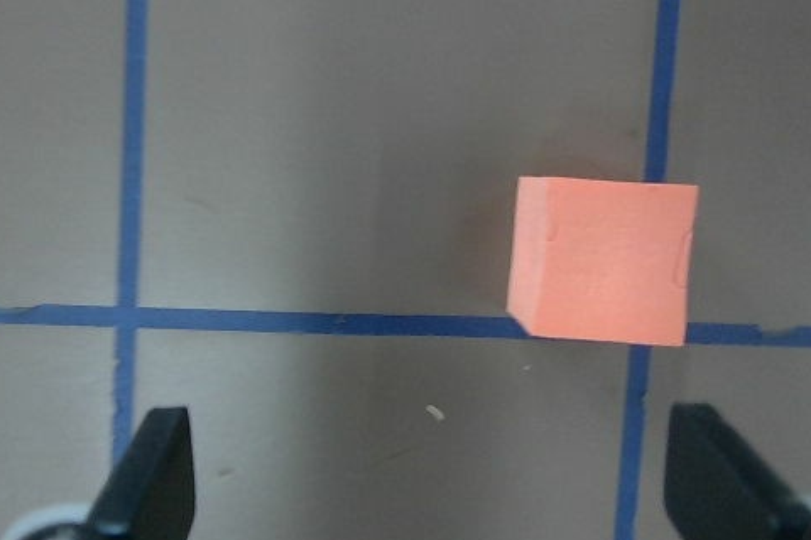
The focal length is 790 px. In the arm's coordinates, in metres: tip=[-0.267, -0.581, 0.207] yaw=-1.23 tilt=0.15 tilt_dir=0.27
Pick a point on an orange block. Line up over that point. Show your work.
Orange block: at (602, 248)
Going straight down, the gripper lands at: (402, 295)
Error right in the image ≈ 0.077 m
Error up in the image ≈ 0.025 m
Image right, in the arm's axes = (cos(yaw), sin(yaw)) = (cos(-1.23), sin(-1.23)) = (0.334, -0.942)
Image up, in the arm's axes = (-sin(yaw), cos(yaw)) = (0.942, 0.334)
Move = error right × image right + error up × image up = 0.077 × (0.334, -0.942) + 0.025 × (0.942, 0.334) = (0.049, -0.064) m
Target = tip + move = (-0.267, -0.581) + (0.049, -0.064) = (-0.218, -0.645) m
Length of the move = √(0.049² + (-0.064)²) = 0.081 m
Lined up before moving (within 0.02 m)? 0.081 ≥ 0.02, so no
